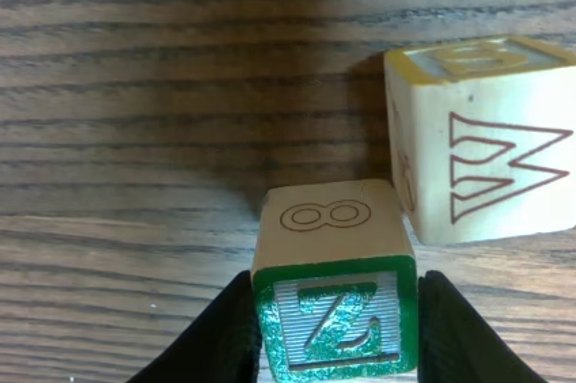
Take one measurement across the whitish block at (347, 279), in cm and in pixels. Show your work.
True size: about 3.0 cm
Edges: (254, 287), (416, 274)
Apparent size = sqrt((416 - 254)^2 + (287 - 274)^2) = 163 px
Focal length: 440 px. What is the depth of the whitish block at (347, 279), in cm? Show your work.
Distance = focal length * true size / apparent size = 440 * 3.0 / 163 = 8.1 cm
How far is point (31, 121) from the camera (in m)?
0.098
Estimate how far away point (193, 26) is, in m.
0.092
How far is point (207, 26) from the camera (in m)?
0.092
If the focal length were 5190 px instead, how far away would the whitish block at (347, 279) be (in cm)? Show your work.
Distance = focal length * true size / apparent size = 5190 * 3.0 / 163 = 95.5 cm
